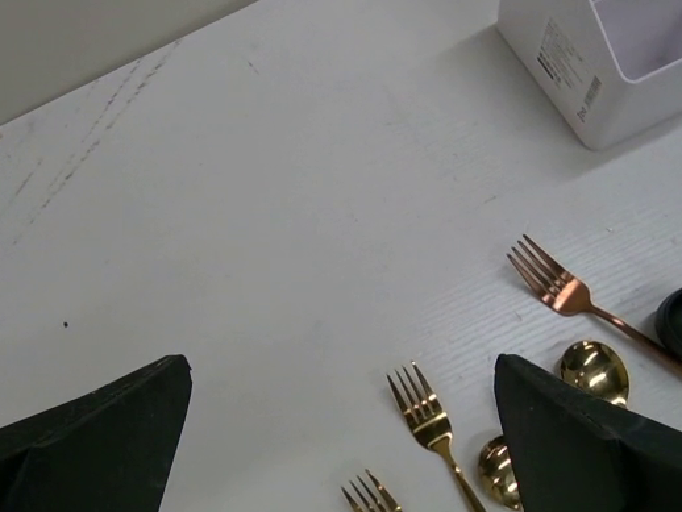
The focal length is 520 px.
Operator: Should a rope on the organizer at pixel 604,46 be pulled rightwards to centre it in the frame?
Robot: no
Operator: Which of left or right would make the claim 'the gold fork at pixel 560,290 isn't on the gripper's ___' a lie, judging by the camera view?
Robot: right
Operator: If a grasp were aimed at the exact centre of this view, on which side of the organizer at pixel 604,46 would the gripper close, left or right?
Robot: left
